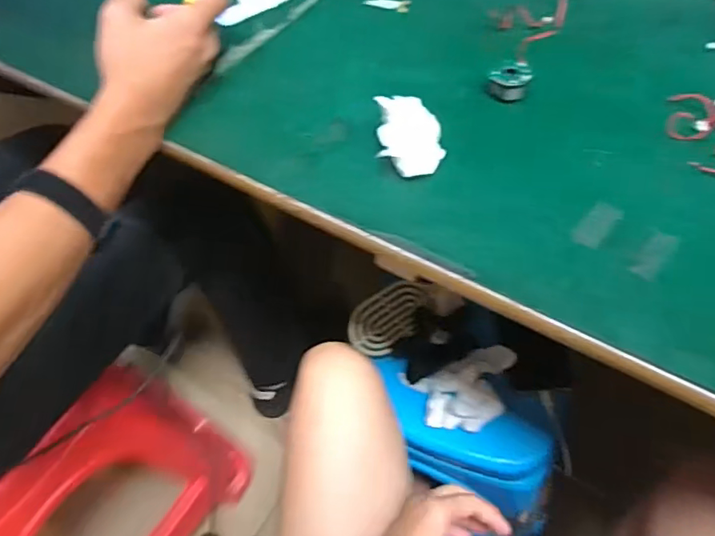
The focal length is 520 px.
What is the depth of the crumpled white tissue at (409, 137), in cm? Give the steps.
Opposite edges: (408, 96), (408, 178)
Real size: about 6.1 cm
Size in pixels = 178 - 96 = 82 px
Depth = focal length * real size / size in pixels = 520 * 6.1 / 82 = 38.7 cm
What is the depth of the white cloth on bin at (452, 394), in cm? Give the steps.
Opposite edges: (413, 389), (514, 352)
Real size: about 12.2 cm
Size in pixels = sqrt((514 - 413)^2 + (389 - 352)^2) = 108 px
Depth = focal length * real size / size in pixels = 520 * 12.2 / 108 = 58.7 cm
